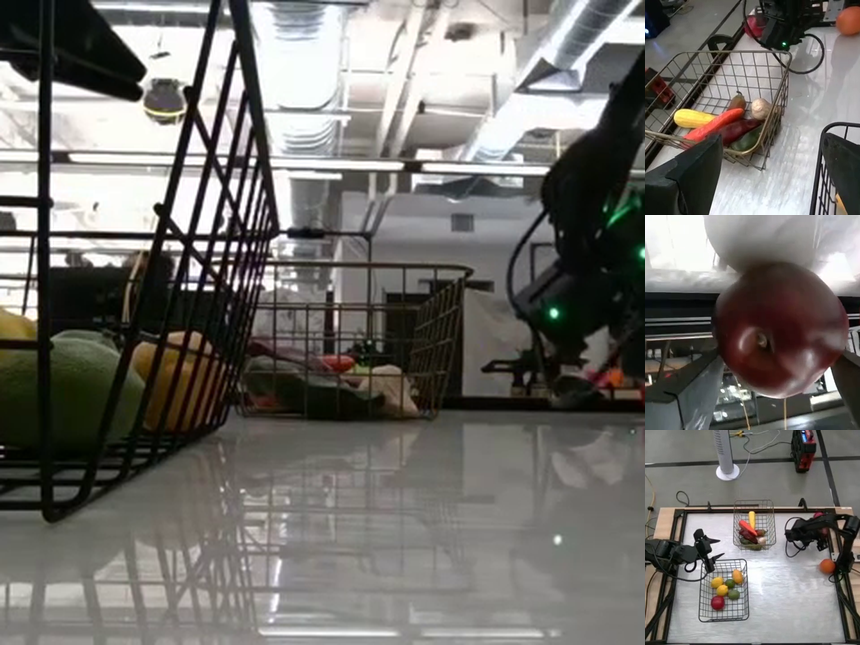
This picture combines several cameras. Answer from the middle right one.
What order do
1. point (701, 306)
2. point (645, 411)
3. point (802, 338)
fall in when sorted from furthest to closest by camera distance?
point (701, 306) > point (802, 338) > point (645, 411)

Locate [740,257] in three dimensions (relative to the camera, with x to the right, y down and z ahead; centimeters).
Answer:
(-0.6, -3.6, 10.8)

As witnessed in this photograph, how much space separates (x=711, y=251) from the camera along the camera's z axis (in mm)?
100

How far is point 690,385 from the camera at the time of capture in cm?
6.9

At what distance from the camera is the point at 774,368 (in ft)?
0.28

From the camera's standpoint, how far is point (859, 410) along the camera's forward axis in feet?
0.26

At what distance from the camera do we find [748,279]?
0.09 m

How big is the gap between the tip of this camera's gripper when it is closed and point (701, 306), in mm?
82

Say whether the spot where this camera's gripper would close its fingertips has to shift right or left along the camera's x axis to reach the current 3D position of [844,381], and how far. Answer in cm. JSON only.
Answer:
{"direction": "right", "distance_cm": 3.0}

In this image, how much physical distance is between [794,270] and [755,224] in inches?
1.07

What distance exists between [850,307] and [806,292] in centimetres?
15.2

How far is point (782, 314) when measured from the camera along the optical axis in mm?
81

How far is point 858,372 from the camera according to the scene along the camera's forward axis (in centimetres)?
8.0

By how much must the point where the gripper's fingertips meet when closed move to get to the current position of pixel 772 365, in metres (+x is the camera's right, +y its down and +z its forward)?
(-0.006, 0.000, -0.023)

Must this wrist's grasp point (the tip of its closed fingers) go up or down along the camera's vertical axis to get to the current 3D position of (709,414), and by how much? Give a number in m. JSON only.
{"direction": "down", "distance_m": 0.023}

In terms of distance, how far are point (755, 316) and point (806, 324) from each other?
0.071 ft

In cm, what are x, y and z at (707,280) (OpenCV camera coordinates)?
(-2.9, -2.7, 12.9)

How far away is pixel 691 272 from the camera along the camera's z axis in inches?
4.61

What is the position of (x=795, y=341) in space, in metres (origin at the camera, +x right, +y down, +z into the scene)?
(0.018, 0.008, 0.080)

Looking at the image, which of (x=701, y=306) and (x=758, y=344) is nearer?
(x=758, y=344)

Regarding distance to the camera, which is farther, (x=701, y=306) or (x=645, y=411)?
(x=701, y=306)

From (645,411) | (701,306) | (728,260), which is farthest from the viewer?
(701,306)

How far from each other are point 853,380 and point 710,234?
91 mm

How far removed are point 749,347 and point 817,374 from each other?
3.4 cm

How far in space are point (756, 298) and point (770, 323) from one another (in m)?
0.01

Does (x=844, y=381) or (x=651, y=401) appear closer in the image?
(x=651, y=401)

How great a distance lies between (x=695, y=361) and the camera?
88 mm
